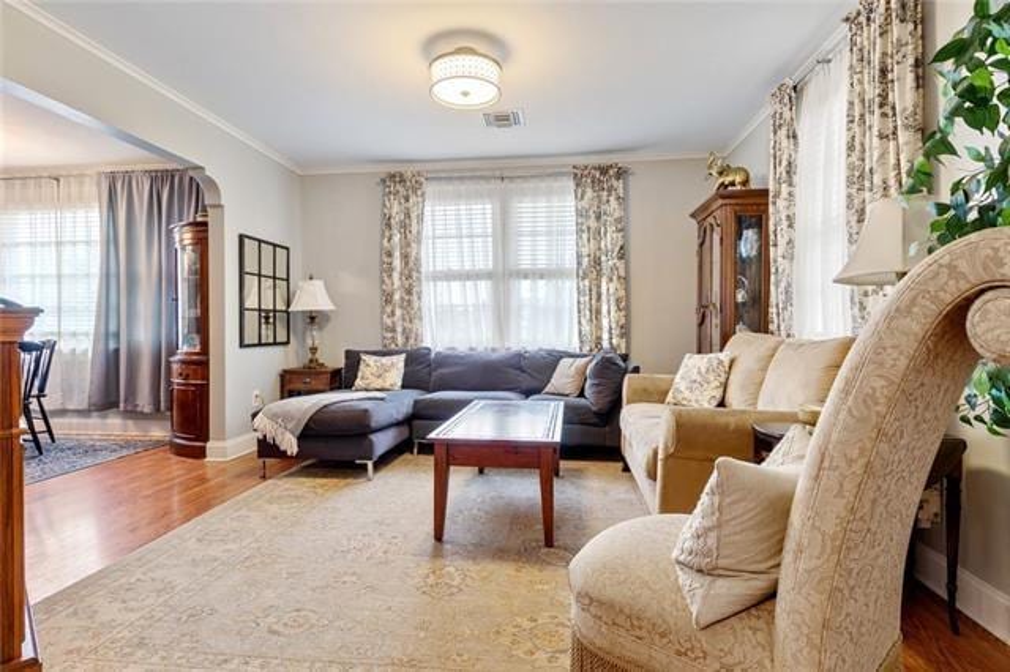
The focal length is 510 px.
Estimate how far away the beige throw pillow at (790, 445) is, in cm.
130.7
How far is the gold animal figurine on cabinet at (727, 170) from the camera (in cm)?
376.5
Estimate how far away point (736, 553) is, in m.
0.944
